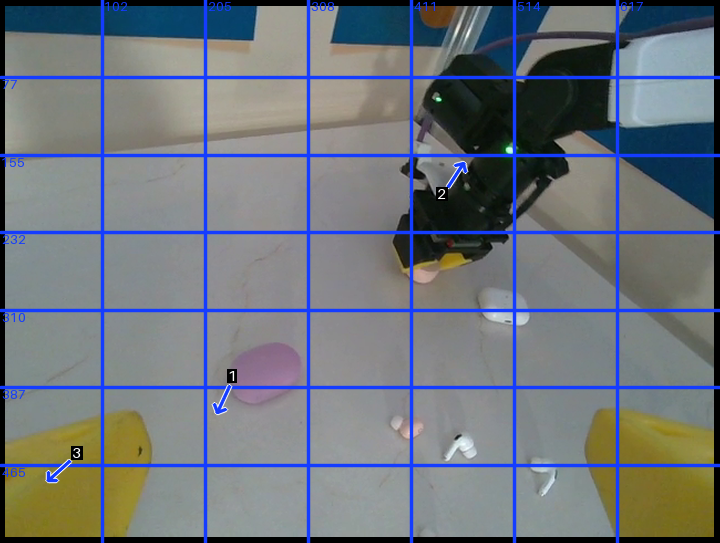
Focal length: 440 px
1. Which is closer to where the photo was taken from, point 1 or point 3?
point 3
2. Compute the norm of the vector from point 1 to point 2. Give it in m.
0.599
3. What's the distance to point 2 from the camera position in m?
0.768
